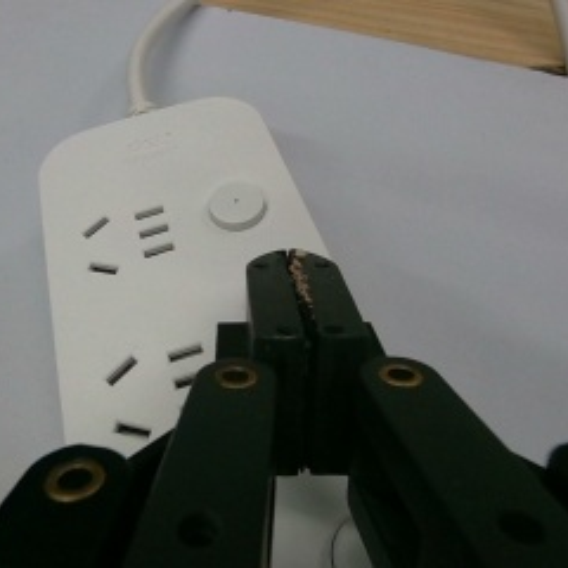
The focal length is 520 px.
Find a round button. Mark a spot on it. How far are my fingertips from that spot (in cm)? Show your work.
Where the fingertips would meet: pixel (288, 313), depth ≈ 11.2 cm
Round button: pixel (240, 197), depth ≈ 13.1 cm
Forward = object depth − fingertip depth = 13.1 − 11.2 = 1.9 cm
Right of the fingertips ≈ -1.1 cm
Down from the fingertips ≈ -2.8 cm
Distance = √(forward² + right² + down²) = √(1.9² + (-1.1)² + (-2.8)²) = 3.6 cm
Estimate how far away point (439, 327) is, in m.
0.143
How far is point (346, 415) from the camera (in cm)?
7.8
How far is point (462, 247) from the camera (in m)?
0.157
